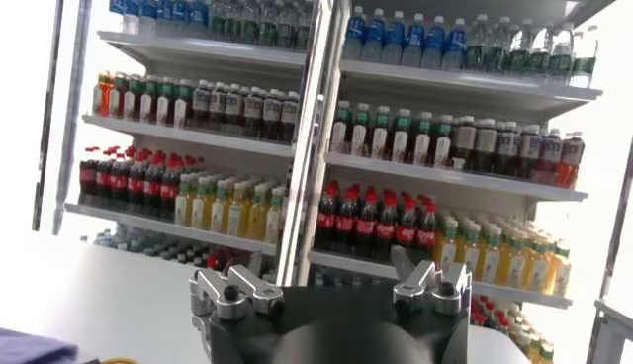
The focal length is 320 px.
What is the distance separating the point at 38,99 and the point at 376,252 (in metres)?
2.227

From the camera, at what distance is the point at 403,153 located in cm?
116.7

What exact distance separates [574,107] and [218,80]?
4.856 feet

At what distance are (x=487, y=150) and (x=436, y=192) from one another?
0.357 metres

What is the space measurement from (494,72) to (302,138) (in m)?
0.740

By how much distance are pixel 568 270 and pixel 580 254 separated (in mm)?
83

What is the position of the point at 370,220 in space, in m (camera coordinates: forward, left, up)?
(1.151, -0.178, -0.129)

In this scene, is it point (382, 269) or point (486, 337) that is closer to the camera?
point (486, 337)

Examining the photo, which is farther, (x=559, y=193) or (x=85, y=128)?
(x=85, y=128)

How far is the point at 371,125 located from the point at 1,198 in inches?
93.34

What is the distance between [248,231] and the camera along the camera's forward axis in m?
1.217

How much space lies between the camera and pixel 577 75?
1.114 metres

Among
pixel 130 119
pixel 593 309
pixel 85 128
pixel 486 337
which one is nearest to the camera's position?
pixel 486 337

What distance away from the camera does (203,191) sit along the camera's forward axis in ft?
4.043

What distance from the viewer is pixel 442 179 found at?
111.1cm

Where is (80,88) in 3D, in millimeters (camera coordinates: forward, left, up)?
(1908, 1425, 565)

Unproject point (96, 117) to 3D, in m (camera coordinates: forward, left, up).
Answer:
(1.265, 0.882, 0.261)

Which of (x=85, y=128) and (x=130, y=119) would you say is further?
(x=85, y=128)

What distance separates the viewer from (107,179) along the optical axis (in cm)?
126.3

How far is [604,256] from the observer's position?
1.037m

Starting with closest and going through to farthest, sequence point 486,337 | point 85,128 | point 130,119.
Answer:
point 486,337 → point 130,119 → point 85,128

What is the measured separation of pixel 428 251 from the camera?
112.7 cm

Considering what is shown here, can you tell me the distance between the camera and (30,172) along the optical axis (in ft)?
6.592
